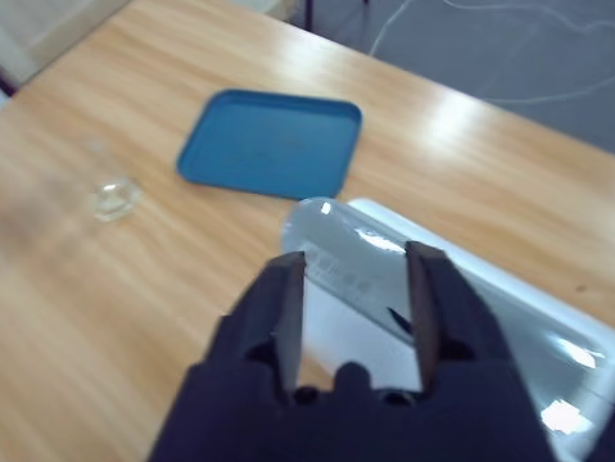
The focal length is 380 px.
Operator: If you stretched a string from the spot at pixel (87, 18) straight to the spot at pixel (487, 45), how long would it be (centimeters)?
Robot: 151.1
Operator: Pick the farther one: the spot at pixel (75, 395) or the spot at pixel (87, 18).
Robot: spot at pixel (87, 18)
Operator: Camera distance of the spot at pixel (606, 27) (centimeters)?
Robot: 162.2
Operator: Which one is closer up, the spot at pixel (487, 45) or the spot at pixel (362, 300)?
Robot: spot at pixel (362, 300)
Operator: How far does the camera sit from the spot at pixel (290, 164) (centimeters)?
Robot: 53.1
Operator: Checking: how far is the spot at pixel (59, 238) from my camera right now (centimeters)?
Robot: 54.6
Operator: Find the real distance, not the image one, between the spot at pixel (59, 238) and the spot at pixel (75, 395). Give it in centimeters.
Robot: 21.9
